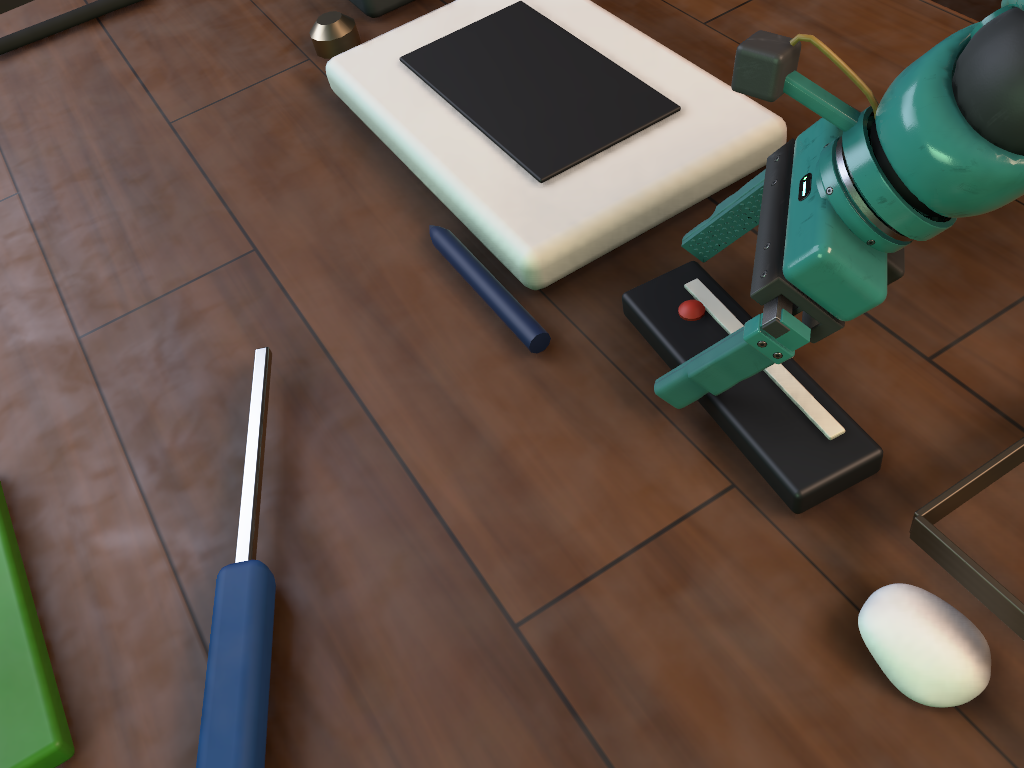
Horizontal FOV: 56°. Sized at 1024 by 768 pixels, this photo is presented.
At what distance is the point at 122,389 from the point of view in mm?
649

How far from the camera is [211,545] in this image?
553 millimetres

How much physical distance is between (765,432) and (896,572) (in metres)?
0.10

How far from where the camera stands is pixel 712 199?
26.49 inches

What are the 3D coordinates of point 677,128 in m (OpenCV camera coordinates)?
(0.115, -0.178, 0.674)

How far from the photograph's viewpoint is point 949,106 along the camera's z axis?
0.42 meters

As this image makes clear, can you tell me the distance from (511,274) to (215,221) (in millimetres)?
256

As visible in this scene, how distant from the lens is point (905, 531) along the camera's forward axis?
48.5cm

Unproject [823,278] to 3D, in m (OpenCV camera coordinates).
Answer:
(0.148, -0.050, 0.459)

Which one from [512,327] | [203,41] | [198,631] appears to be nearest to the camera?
[198,631]

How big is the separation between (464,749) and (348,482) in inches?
6.95

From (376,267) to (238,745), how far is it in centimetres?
34.8

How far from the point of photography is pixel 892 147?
434 millimetres

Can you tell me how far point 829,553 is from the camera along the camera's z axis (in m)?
0.48

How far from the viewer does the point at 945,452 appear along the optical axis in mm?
511

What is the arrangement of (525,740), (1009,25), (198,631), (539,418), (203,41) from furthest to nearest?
(203,41) → (539,418) → (198,631) → (525,740) → (1009,25)

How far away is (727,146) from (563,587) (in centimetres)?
33.0

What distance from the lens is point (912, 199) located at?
0.45 metres

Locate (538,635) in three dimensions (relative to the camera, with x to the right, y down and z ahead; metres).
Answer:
(0.013, 0.125, 0.483)

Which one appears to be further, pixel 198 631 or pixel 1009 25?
pixel 198 631

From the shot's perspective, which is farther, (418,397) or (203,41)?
(203,41)

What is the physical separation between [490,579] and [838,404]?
20.8cm

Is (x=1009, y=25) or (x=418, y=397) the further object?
(x=418, y=397)
